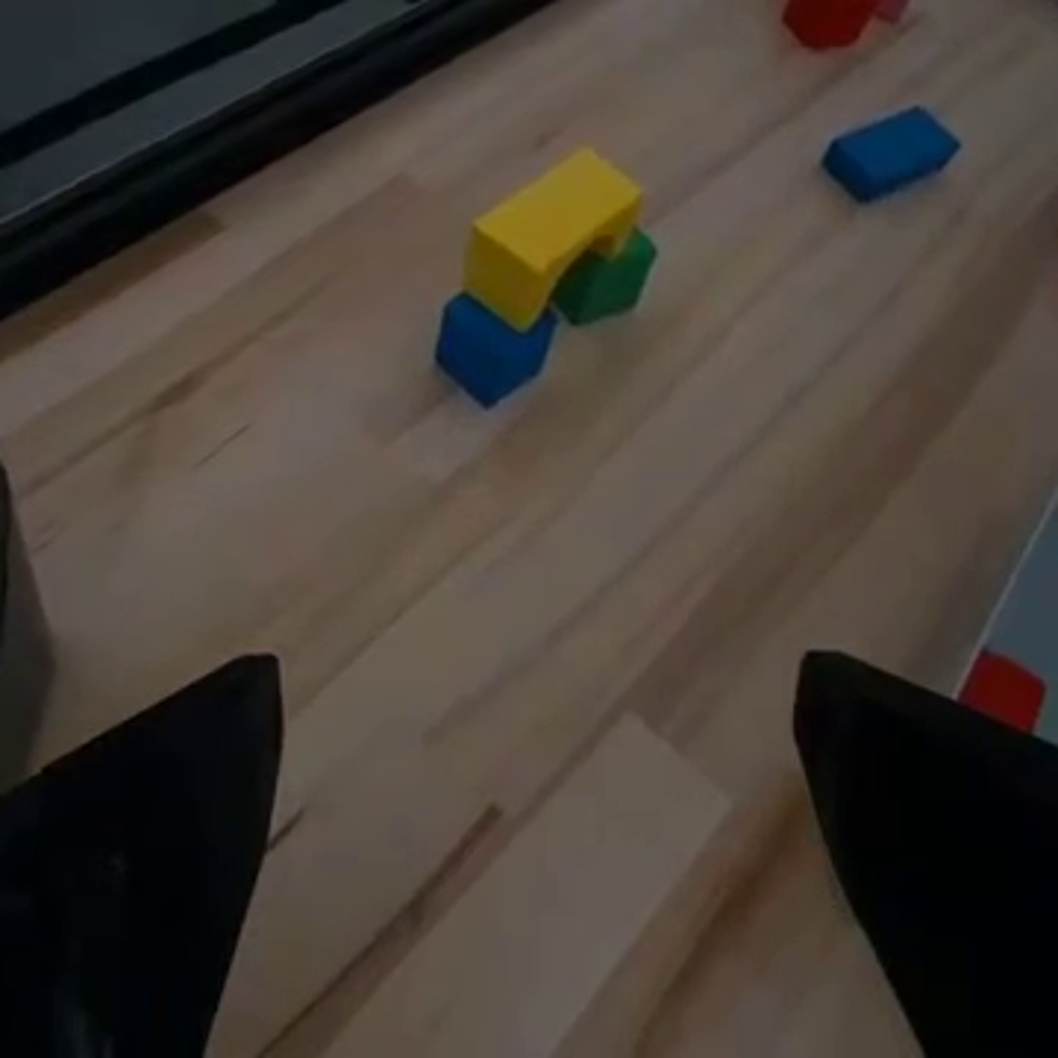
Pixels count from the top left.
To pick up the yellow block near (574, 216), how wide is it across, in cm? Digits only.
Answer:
3.2
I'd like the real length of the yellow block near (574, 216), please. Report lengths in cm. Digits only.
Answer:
6.7
